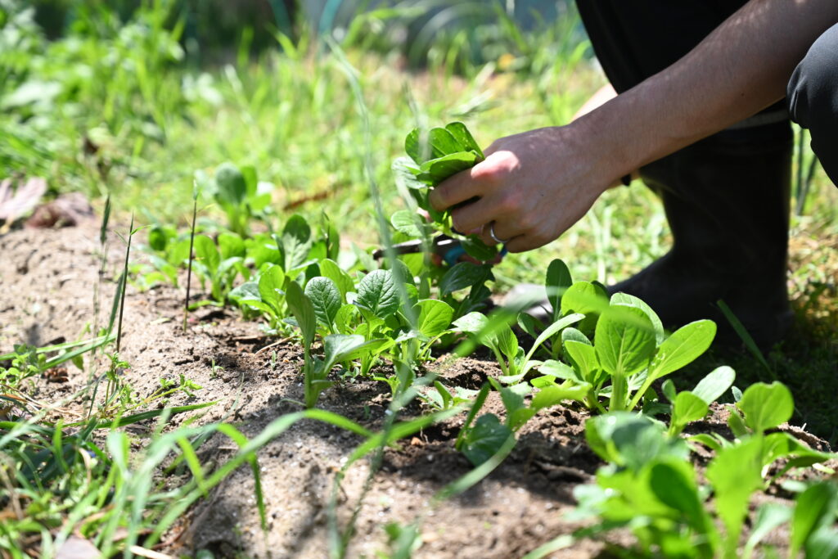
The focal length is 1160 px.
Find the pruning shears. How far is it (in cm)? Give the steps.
Pixel: (438, 248)
Edge pixels: (372, 253), (504, 248)
Span in the image = √((504 − 372)² + (253 − 248)²) = 132 px
True span ≈ 12.1 cm
Depth = focal length × true span ÷ span in the image = 1160 × 12.1 ÷ 132 = 106.3 cm
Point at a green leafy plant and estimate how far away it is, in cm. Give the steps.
Pixel: (431, 173)
Edge pixels: (431, 129), (470, 254)
Span in the image = √((470 − 431)² + (254 − 129)²) = 131 px
True span ≈ 10.9 cm
Depth = focal length × true span ÷ span in the image = 1160 × 10.9 ÷ 131 = 96.5 cm
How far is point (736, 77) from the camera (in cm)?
94.3
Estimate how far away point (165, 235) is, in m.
1.21
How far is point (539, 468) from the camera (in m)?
0.81
